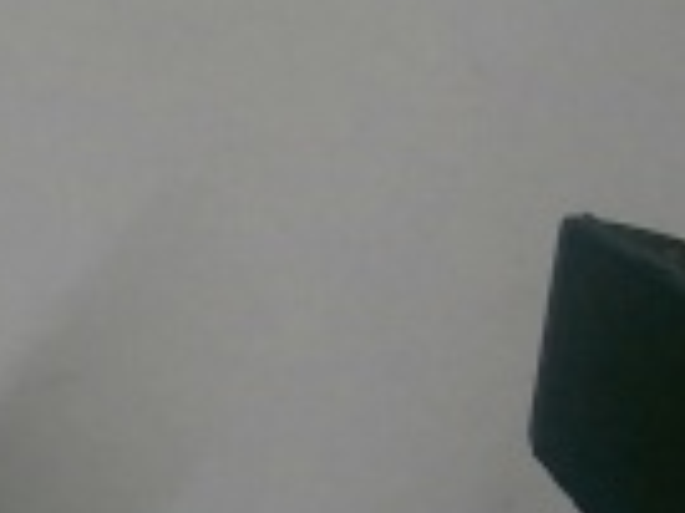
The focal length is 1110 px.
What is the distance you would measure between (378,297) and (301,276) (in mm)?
12

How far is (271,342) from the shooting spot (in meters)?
0.164

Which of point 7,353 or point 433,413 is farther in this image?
point 433,413

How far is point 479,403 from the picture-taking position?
6.76 inches

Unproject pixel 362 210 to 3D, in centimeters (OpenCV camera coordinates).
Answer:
(0.2, -0.7, 18.2)

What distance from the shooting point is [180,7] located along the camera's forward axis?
19.0cm

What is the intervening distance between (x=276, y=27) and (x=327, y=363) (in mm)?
63

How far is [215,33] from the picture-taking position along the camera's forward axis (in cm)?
19.0

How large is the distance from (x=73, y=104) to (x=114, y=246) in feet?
0.087

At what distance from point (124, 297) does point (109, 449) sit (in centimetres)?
2.4

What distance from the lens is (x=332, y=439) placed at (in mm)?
160

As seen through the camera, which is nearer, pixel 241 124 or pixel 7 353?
pixel 7 353

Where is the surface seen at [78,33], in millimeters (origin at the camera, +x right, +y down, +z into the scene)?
(-44, -37, 179)

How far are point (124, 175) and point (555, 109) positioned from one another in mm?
81

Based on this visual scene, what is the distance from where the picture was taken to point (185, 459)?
0.150 metres

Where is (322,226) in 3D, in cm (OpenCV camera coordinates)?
(-0.4, -0.5, 17.7)

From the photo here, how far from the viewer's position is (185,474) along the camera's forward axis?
149mm

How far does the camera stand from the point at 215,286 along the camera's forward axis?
0.165 metres

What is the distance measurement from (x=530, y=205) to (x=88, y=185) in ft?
0.243

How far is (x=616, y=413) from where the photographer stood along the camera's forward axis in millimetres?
98
